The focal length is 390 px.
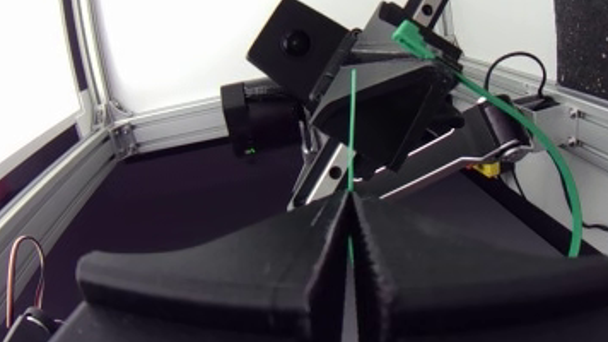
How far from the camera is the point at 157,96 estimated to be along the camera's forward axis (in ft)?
2.544

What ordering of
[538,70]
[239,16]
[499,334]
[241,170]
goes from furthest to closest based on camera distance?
[241,170] → [239,16] → [538,70] → [499,334]

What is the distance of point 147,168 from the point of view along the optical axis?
293.8cm

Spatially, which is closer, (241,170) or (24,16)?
(24,16)

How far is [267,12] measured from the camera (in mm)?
733

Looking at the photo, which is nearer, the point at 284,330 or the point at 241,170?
the point at 284,330

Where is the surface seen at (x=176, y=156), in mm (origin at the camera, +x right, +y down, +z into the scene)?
(-992, -85, 2924)

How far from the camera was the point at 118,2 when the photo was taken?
0.687 meters

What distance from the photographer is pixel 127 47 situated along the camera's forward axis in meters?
0.726

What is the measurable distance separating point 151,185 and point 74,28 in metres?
2.484

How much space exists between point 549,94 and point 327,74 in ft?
1.322

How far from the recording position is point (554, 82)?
1.511 ft

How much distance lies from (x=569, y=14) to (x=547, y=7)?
0.060 metres

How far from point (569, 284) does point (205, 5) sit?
0.791 m

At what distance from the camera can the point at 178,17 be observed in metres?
0.716

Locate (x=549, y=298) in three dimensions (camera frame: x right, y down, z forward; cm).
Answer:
(2.7, 1.6, 3.7)

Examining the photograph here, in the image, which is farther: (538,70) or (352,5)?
(352,5)

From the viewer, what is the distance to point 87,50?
27.01 inches

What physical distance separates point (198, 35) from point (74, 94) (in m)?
0.293

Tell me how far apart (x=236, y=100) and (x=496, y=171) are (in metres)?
0.544

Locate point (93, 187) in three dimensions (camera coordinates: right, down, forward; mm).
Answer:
(-392, 46, 650)

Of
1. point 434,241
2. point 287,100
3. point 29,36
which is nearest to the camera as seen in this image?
point 434,241

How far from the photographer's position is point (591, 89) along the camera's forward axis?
382 mm
